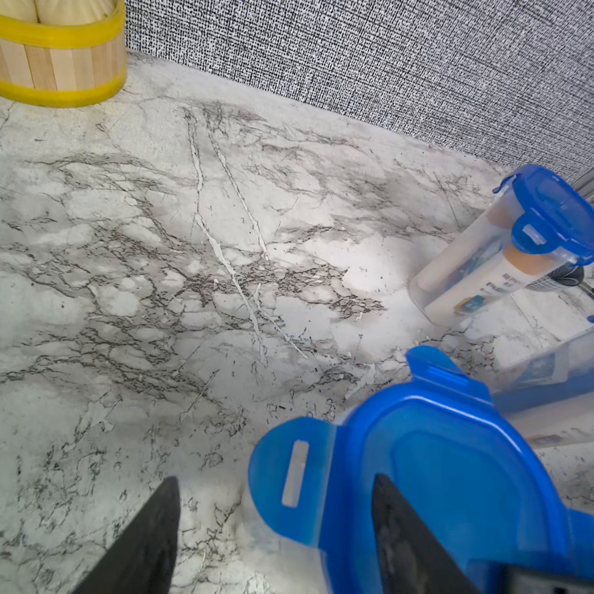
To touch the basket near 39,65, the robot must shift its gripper 0.199 metres left, 0.130 metres up and 0.281 metres forward.
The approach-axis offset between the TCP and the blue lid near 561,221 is 0.183 metres.
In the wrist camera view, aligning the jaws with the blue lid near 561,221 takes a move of 0.216 metres right and 0.027 metres up.
